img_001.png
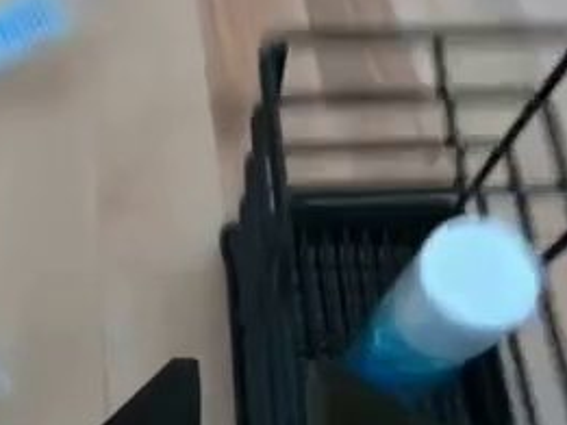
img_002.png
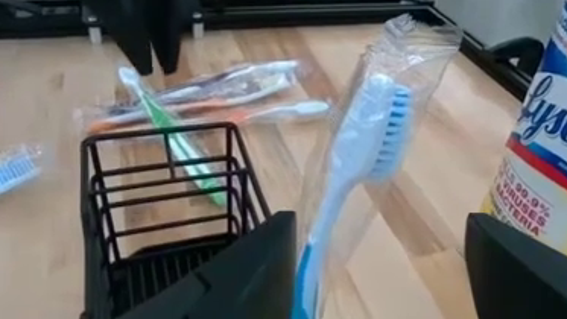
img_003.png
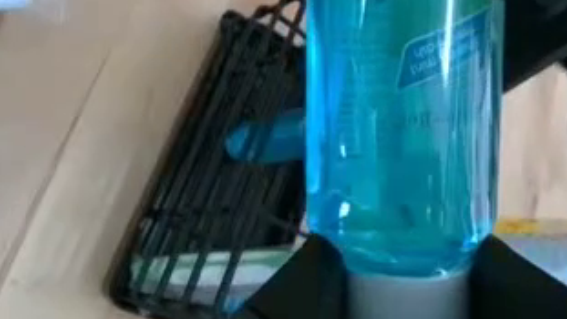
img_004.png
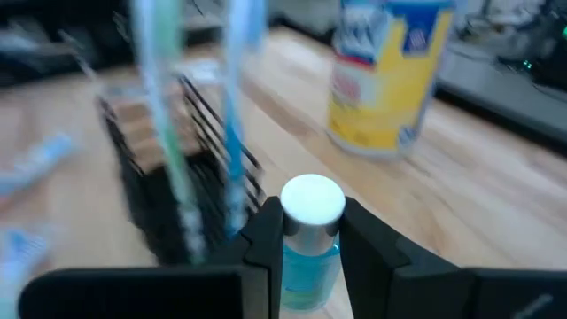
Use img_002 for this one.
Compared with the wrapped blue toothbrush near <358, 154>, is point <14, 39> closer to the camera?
no

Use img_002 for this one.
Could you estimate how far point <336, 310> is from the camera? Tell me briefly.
Estimated at 296 mm.

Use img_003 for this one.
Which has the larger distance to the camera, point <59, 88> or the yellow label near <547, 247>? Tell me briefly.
Looks like the yellow label near <547, 247>.

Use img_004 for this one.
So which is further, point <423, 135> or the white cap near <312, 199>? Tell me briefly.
I'd go with point <423, 135>.

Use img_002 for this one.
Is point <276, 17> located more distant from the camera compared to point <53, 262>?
yes

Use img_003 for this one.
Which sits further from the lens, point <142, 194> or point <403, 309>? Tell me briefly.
Point <142, 194> is farther.

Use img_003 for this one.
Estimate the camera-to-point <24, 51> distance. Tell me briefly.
Somewhere near 261 mm.

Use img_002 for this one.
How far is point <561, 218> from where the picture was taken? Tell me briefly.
Around 239 mm.

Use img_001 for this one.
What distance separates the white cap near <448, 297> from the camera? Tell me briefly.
It's roughly 132 mm from the lens.

